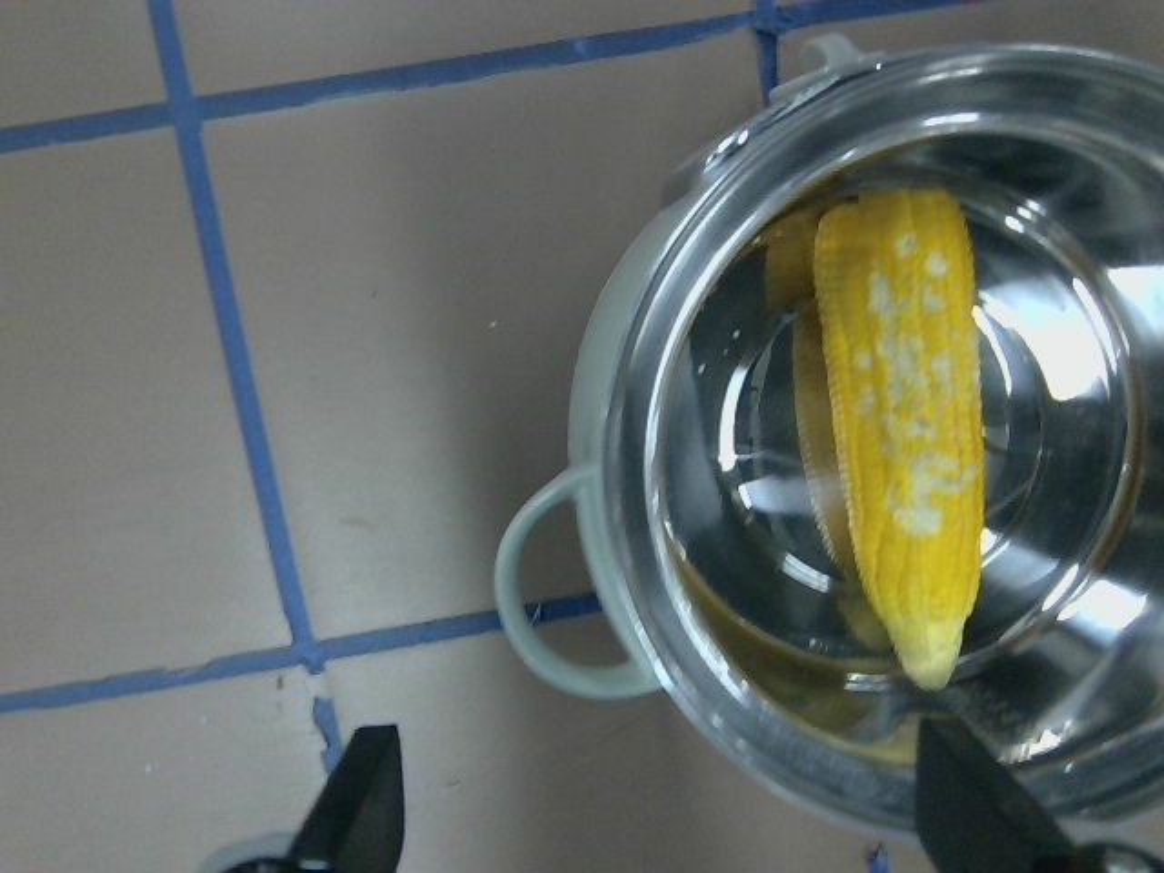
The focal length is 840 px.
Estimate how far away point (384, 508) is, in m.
0.368
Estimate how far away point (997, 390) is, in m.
0.339
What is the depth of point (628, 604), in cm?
24.1
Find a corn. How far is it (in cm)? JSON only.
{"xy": [892, 255], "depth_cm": 27.0}
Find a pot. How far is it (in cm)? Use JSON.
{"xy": [733, 613], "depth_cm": 33.1}
